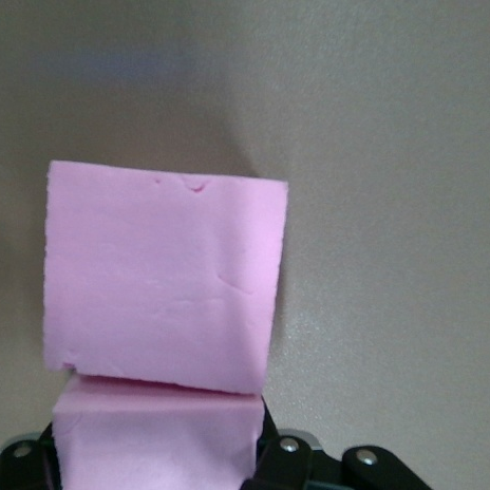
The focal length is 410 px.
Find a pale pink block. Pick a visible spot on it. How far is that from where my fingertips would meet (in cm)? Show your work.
Where the fingertips would meet: at (166, 403), depth ~ 16.4 cm
Pale pink block: at (164, 259), depth ~ 11.0 cm
Forward = object depth - fingertip depth = 11.0 - 16.4 = -5.4 cm
Right of the fingertips ~ 0.3 cm
Down from the fingertips ~ -5.9 cm
Straight-line distance = sqrt(forward**2 + right**2 + down**2) = sqrt((-5.4)**2 + 0.3**2 + (-5.9)**2) = 8.0 cm
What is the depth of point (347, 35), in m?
0.154
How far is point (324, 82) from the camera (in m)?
0.157
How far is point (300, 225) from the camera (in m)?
0.166
